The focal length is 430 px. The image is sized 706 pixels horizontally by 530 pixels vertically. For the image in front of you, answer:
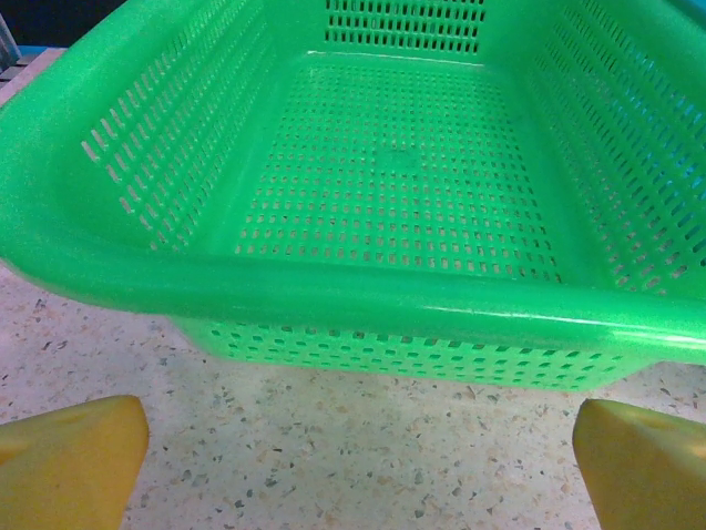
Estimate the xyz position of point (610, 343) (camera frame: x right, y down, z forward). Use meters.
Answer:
(0.054, 0.016, 0.089)

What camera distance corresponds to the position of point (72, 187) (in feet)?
0.43

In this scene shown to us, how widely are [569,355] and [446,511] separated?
0.07 metres

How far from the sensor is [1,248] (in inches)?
3.65

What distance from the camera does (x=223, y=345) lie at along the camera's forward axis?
16.3 centimetres

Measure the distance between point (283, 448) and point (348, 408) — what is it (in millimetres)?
29

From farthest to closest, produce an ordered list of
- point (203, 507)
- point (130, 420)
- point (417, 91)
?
point (417, 91)
point (203, 507)
point (130, 420)

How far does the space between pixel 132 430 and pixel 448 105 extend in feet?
1.03

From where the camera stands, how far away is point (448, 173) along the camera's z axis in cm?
27.3

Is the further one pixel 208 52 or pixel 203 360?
pixel 208 52

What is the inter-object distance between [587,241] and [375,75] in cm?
22.2

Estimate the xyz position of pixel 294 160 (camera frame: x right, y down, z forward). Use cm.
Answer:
(-3.7, -6.6, 27.1)

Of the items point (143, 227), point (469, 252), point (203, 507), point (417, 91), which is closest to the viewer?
point (203, 507)

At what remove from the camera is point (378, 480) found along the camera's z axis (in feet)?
0.51

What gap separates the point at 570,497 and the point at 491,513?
0.101ft

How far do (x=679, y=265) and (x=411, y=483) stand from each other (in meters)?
0.13

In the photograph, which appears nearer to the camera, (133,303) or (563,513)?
(133,303)

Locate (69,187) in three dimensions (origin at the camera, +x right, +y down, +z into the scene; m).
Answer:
(-0.086, -0.023, 0.130)

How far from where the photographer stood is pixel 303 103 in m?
0.32

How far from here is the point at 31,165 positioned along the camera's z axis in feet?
0.39

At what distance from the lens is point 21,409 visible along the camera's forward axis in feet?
0.54

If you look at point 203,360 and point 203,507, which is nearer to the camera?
point 203,507

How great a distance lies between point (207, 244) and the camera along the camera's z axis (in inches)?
8.40
